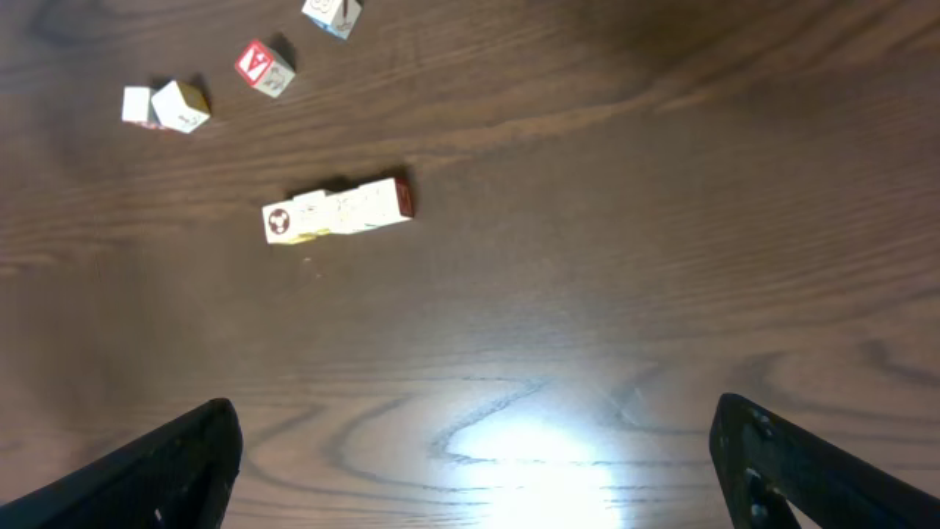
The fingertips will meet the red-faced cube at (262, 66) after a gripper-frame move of 17.1 centimeters left, 5.6 centimeters up and 35.1 centimeters forward.
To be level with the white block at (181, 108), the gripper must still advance 35.9 centimeters.
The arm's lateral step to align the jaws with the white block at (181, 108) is 25.1 centimeters left.
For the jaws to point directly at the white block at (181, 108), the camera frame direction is up.
